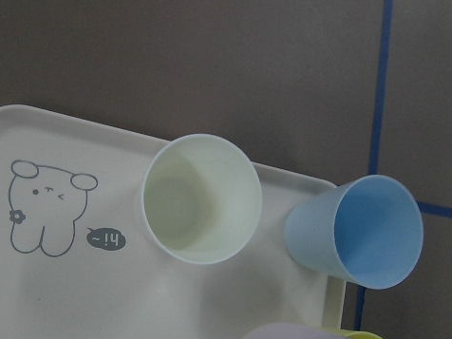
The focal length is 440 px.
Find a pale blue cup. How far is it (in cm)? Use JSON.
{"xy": [357, 232], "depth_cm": 36.0}
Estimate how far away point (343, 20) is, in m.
0.405
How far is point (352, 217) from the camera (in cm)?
36.1
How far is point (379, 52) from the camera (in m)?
0.416
